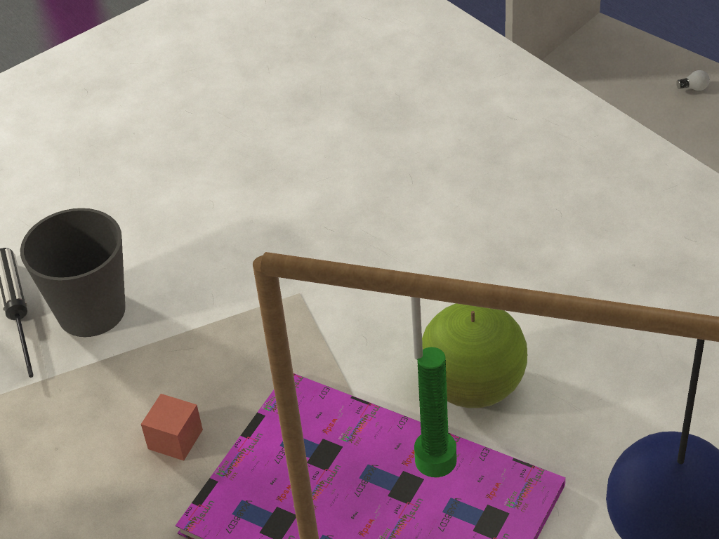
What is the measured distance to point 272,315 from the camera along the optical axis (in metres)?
0.575

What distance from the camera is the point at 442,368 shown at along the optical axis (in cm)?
57.5

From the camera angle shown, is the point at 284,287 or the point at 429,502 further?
the point at 284,287

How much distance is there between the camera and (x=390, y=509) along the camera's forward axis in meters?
1.027

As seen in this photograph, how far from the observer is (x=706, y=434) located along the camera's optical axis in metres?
1.070

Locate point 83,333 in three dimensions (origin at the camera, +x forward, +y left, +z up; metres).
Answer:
(1.177, 0.231, -0.054)

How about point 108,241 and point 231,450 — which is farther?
point 108,241

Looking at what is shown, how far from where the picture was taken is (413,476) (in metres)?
1.046

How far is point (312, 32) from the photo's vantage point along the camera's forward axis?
145.7cm

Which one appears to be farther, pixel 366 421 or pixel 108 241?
pixel 108 241

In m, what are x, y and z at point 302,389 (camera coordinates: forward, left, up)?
(1.111, 0.045, -0.095)

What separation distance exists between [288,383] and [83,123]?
0.829 metres

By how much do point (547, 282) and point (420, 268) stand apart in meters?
0.110

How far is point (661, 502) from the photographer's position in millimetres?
577

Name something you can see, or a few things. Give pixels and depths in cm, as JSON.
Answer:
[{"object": "block", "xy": [172, 427], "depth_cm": 106.7}, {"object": "cup", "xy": [76, 255], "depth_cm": 119.5}]

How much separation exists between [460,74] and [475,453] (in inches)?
18.60

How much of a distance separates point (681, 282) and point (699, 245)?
0.156 feet

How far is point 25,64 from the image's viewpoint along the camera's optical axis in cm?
145.1
